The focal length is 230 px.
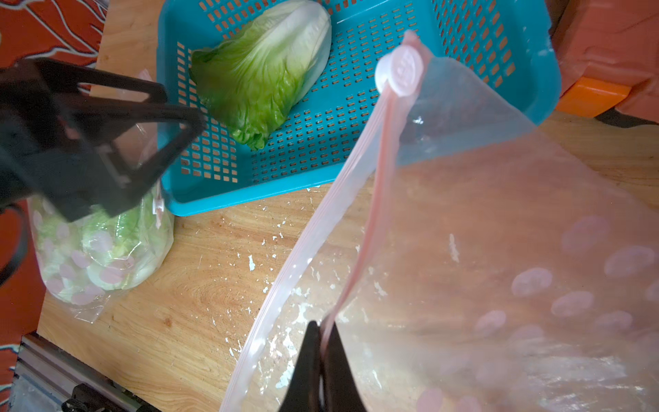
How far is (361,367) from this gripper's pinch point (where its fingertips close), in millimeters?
200

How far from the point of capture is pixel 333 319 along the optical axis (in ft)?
0.310

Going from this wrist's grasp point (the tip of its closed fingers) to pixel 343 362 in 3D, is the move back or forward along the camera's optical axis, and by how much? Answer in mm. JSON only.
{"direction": "back", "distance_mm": 24}

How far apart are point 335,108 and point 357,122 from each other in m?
0.037

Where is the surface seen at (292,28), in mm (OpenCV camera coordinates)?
(-33, -181, 260)

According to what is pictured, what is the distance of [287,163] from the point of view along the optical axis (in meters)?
0.325

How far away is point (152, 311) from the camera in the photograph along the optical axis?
376 millimetres

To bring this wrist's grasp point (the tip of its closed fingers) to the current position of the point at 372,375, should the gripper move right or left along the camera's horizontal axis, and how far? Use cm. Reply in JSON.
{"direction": "right", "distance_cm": 5.3}

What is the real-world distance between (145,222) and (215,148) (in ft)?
0.429

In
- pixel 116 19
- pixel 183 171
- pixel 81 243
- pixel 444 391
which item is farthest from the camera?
pixel 116 19

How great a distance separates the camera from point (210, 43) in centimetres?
33.3

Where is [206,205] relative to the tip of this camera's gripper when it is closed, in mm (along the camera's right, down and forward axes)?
(-117, -46, 135)

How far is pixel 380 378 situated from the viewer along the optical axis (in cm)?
24.5

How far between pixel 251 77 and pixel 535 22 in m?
0.253

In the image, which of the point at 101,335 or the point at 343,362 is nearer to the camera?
the point at 343,362

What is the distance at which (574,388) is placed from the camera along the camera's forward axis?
19.4cm

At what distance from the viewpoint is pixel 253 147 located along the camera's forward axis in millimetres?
326

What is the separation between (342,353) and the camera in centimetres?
7.5

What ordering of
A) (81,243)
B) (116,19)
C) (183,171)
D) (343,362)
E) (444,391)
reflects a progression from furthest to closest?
1. (116,19)
2. (81,243)
3. (183,171)
4. (444,391)
5. (343,362)

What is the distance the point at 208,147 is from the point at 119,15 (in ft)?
1.561

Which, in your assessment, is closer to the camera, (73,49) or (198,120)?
(198,120)

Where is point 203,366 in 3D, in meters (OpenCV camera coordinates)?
(-0.172, 0.223, 0.333)

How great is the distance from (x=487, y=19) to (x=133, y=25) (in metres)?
0.647

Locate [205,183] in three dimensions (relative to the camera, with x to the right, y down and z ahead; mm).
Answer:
(-149, -21, 295)

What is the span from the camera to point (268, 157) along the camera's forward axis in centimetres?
33.6

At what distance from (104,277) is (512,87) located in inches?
19.50

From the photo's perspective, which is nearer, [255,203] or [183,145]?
[183,145]
